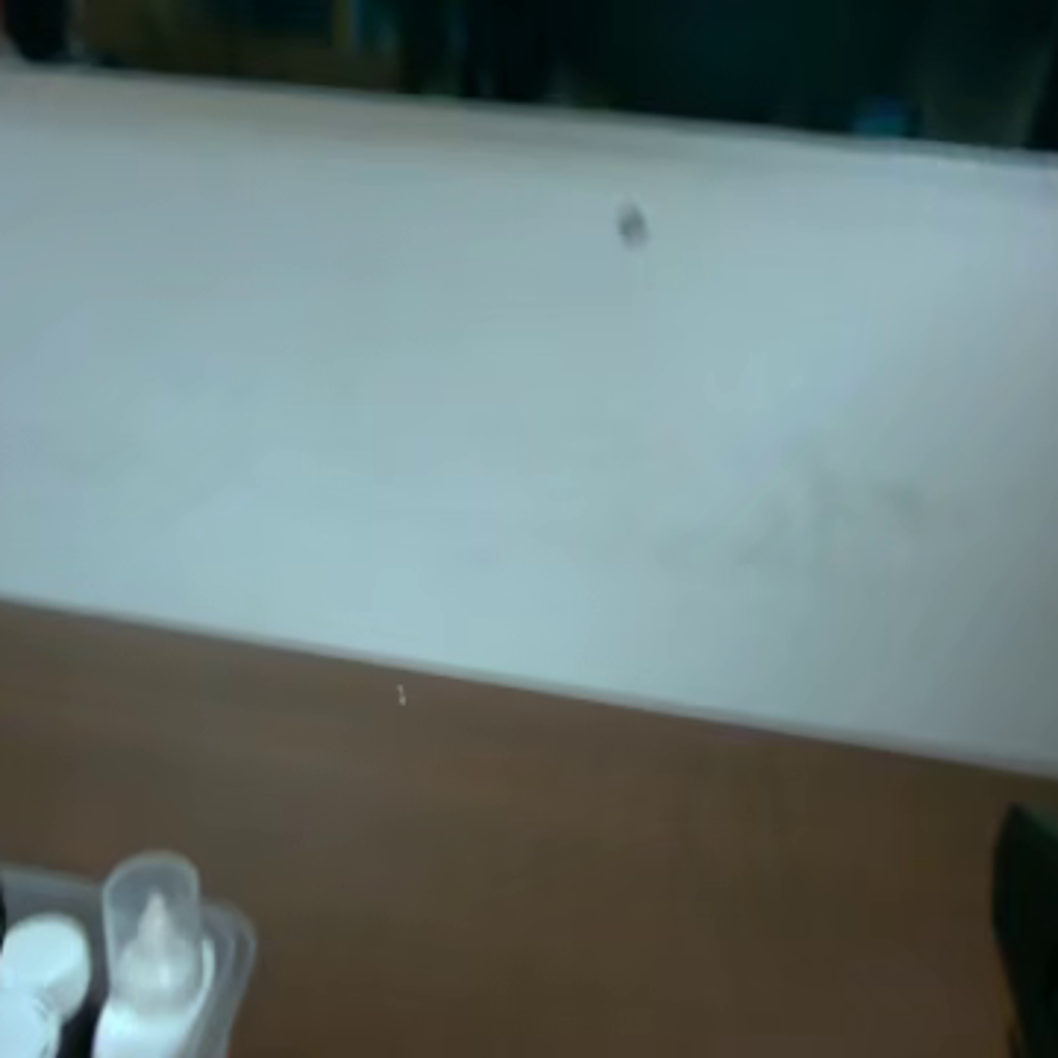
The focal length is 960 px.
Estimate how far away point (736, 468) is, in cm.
64.2
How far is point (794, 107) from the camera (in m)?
0.558
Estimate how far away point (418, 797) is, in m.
0.585
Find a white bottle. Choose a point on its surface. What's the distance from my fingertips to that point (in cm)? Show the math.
Where the fingertips would meet: pixel (456, 875), depth ≈ 9.5 cm
White bottle: pixel (151, 894), depth ≈ 30.7 cm
Forward = object depth - fingertip depth = 30.7 - 9.5 = 21.2 cm
Right of the fingertips ≈ -9.9 cm
Down from the fingertips ≈ 8.5 cm
Distance = √(forward² + right² + down²) = √(21.2² + (-9.9)² + 8.5²) = 24.9 cm
